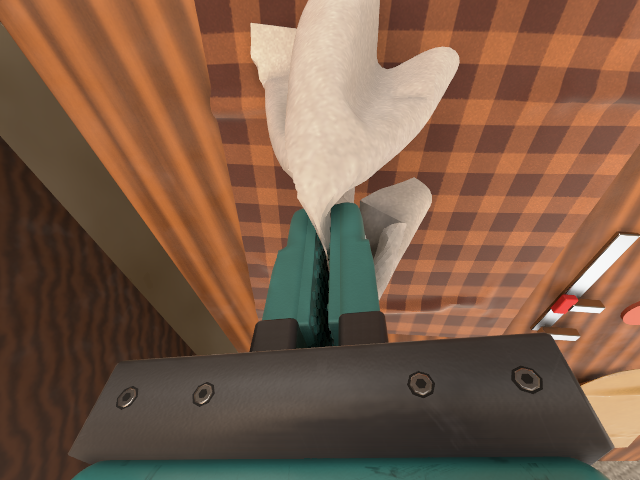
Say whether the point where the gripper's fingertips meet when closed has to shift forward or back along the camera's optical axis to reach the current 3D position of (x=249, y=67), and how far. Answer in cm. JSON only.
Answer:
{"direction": "forward", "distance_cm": 13.4}

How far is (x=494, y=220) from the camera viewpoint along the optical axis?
36.1 centimetres

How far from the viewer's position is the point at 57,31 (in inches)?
10.01

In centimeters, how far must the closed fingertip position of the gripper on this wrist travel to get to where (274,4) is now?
21.0

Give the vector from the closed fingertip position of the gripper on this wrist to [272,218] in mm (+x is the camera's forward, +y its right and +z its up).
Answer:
(241, -62, 26)

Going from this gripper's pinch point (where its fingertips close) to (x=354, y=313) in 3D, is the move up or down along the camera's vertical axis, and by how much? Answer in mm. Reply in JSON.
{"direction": "down", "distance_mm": 18}

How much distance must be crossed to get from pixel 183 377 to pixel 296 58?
0.13 meters

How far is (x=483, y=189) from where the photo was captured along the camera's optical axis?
1.098 ft

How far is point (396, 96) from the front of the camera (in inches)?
6.51

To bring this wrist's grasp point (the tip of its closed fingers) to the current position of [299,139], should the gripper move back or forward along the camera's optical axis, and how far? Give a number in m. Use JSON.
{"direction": "back", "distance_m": 0.024}

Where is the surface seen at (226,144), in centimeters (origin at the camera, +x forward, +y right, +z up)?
(31.2, -9.3, 9.4)

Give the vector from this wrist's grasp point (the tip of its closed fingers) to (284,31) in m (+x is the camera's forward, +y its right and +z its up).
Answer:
(0.115, -0.033, 0.164)

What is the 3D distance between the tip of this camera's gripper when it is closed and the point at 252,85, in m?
0.21

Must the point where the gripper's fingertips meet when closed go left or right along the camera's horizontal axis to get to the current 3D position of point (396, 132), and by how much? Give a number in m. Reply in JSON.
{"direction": "right", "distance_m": 0.025}

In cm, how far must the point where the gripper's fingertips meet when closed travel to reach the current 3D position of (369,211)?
6.1

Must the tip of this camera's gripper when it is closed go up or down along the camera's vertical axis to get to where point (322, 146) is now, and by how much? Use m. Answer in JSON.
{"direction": "up", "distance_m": 0.031}

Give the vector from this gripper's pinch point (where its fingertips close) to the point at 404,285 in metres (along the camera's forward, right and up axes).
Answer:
(0.311, 0.113, -0.063)

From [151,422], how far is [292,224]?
2.76 inches

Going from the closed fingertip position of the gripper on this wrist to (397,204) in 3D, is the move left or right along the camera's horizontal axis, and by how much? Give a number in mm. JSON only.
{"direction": "right", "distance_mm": 44}
